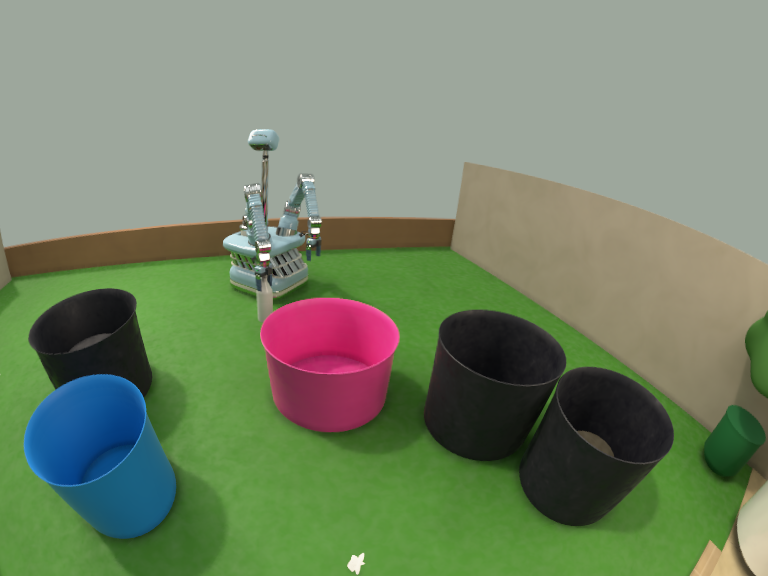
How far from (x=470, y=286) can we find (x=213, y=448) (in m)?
2.274

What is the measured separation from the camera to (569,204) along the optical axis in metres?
2.135

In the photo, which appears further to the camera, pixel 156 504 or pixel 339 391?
pixel 339 391

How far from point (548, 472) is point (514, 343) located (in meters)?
0.638

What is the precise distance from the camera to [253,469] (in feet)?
3.222

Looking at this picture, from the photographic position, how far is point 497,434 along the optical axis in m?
1.041

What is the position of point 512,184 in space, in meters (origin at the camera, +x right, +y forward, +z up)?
(1.144, 2.668, 0.922)

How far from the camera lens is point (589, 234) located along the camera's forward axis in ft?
6.570

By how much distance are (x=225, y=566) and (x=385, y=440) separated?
765 mm

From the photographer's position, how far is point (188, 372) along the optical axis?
1.374 m

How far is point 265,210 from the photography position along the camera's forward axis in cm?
211.7

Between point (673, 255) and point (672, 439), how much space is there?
1270mm

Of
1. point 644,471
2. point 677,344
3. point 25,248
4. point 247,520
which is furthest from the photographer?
point 25,248

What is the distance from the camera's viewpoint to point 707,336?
1208 millimetres

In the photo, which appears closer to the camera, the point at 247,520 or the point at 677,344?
the point at 247,520

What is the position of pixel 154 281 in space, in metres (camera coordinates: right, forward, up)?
(-1.838, 2.181, 0.052)

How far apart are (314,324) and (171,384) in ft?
2.542

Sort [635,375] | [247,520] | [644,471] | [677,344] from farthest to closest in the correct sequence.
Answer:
[635,375]
[677,344]
[247,520]
[644,471]

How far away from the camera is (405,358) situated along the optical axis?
1.718 m

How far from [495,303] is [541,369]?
123.2 centimetres

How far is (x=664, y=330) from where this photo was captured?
1.492 meters

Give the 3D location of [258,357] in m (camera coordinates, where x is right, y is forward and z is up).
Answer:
(-0.644, 1.575, -0.357)

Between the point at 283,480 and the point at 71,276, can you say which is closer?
the point at 283,480
